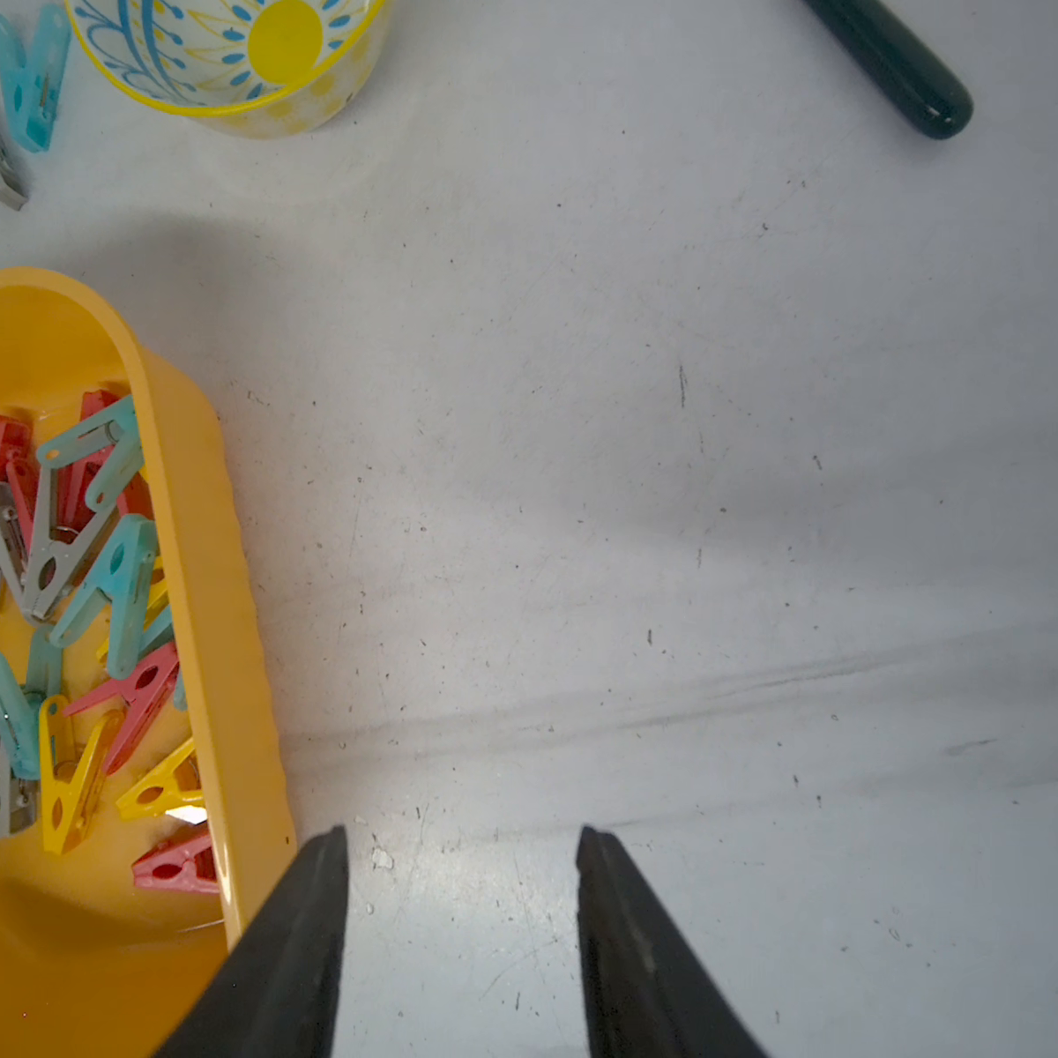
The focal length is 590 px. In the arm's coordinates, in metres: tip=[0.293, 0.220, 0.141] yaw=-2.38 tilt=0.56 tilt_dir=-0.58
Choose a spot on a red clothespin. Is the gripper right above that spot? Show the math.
Red clothespin: at (175, 868)
Going straight down, the gripper lands at: (519, 705)
Offset right in the image: about -0.133 m
Offset up in the image: about -0.063 m
Image right, in the arm's axes = (cos(yaw), sin(yaw)) = (cos(-2.38), sin(-2.38)) = (-0.724, -0.690)
Image up, in the arm's axes = (-sin(yaw), cos(yaw)) = (0.690, -0.724)
Move = offset right * image right + offset up * image up = -0.133 * (-0.724, -0.690) + (-0.063) * (0.690, -0.724) = (0.053, 0.137) m
New position = tip + move = (0.293, 0.220) + (0.053, 0.137) = (0.346, 0.357) m
Distance to move = sqrt(0.053^2 + 0.137^2) = 0.147 m
Lined up (within 0.02 m)? 0.147 >= 0.02, so no
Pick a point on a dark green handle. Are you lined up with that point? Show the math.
Dark green handle: at (904, 68)
Going straight down, the gripper lands at: (519, 705)
Offset right in the image: about 0.130 m
Offset up in the image: about 0.206 m
Image right, in the arm's axes = (cos(yaw), sin(yaw)) = (cos(-2.38), sin(-2.38)) = (-0.724, -0.690)
Image up, in the arm's axes = (-sin(yaw), cos(yaw)) = (0.690, -0.724)
Move = offset right * image right + offset up * image up = 0.130 * (-0.724, -0.690) + 0.206 * (0.690, -0.724) = (0.048, -0.239) m
New position = tip + move = (0.293, 0.220) + (0.048, -0.239) = (0.341, -0.019) m
Distance to move = sqrt(0.048^2 + (-0.239)^2) = 0.244 m
Lined up (within 0.02 m)? 0.244 >= 0.02, so no
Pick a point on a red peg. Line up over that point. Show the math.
Red peg: at (4, 438)
Going straight down, the gripper lands at: (519, 705)
Offset right in the image: about -0.212 m
Offset up in the image: about 0.096 m
Image right, in the arm's axes = (cos(yaw), sin(yaw)) = (cos(-2.38), sin(-2.38)) = (-0.724, -0.690)
Image up, in the arm's axes = (-sin(yaw), cos(yaw)) = (0.690, -0.724)
Move = offset right * image right + offset up * image up = -0.212 * (-0.724, -0.690) + 0.096 * (0.690, -0.724) = (0.220, 0.077) m
New position = tip + move = (0.293, 0.220) + (0.220, 0.077) = (0.513, 0.297) m
Distance to move = sqrt(0.220^2 + 0.077^2) = 0.233 m
Lined up already (within 0.02 m)? 0.233 >= 0.02, so no
